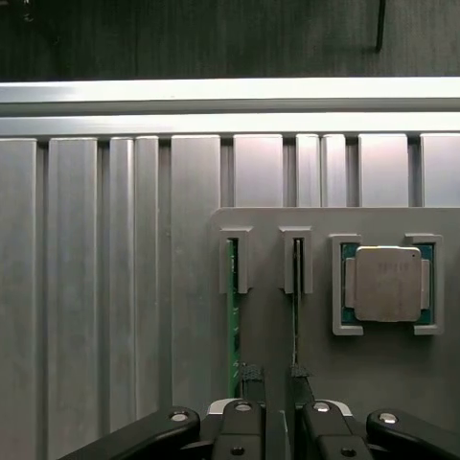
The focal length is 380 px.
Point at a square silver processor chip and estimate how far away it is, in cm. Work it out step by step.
Position in the image: (387, 270)
Opposite edges: (387, 246), (387, 321)
Apparent size = 321 - 246 = 75 px
Actual size: about 4.3 cm
Depth = focal length * actual size / apparent size = 380 * 4.3 / 75 = 21.8 cm
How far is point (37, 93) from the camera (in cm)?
24.2
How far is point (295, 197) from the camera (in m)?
0.241
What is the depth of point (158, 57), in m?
1.096
